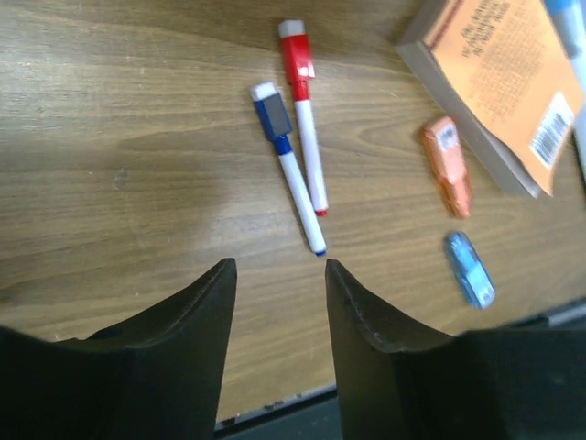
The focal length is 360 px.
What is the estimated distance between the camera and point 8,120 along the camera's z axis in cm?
15.4

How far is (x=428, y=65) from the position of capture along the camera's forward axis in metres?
0.230

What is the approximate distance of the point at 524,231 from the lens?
1.140ft

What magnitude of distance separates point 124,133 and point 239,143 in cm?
5.9

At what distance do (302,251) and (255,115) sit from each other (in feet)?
0.299

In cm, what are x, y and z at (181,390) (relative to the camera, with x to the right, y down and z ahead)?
(-2.6, 3.8, 8.2)

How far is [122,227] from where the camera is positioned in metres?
0.185

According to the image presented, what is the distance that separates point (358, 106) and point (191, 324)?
188 millimetres

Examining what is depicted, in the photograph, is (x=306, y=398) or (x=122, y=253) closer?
(x=122, y=253)

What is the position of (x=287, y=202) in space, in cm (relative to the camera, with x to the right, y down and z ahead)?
(-0.5, -1.4, 22.5)

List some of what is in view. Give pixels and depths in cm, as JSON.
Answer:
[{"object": "blue marker", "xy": [288, 170], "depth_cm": 21.2}, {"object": "red marker", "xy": [304, 119], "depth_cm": 20.8}]

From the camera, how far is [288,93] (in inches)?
8.22

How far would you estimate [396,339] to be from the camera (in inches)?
2.73

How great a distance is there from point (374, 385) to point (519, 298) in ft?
1.258

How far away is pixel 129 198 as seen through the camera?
0.183m

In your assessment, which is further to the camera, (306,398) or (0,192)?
(306,398)

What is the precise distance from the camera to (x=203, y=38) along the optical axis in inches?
7.18
